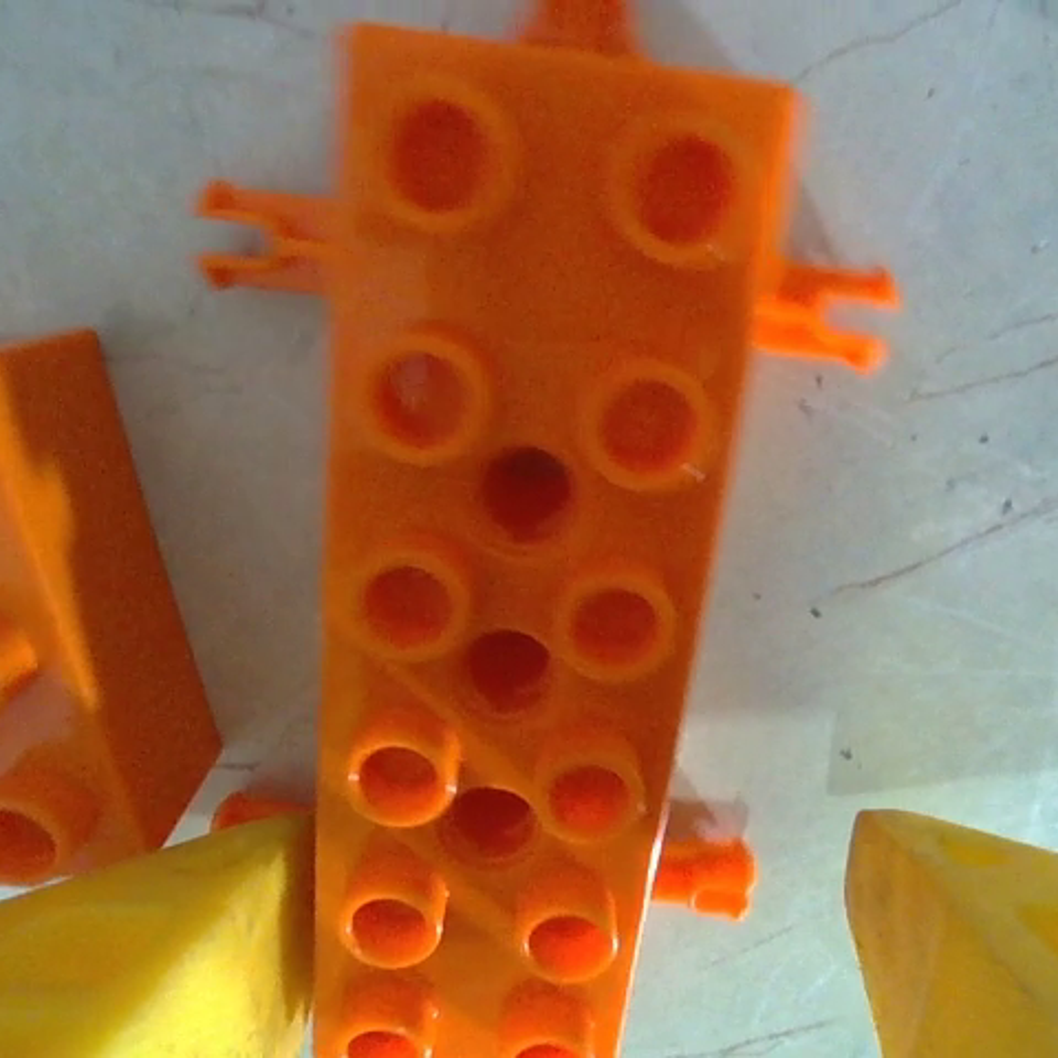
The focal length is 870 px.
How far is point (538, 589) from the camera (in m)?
0.069
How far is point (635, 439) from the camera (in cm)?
6.5
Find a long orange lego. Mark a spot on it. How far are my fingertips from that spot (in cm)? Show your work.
Where the fingertips would meet: pixel (585, 859), depth ~ 9.3 cm
Long orange lego: pixel (516, 505), depth ~ 6.9 cm
Ahead = object depth - fingertip depth = 6.9 - 9.3 = -2.4 cm
Right of the fingertips ~ -0.6 cm
Down from the fingertips ~ -3.7 cm
Distance = sqrt(ahead**2 + right**2 + down**2) = sqrt((-2.4)**2 + (-0.6)**2 + (-3.7)**2) = 4.5 cm
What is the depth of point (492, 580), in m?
0.069
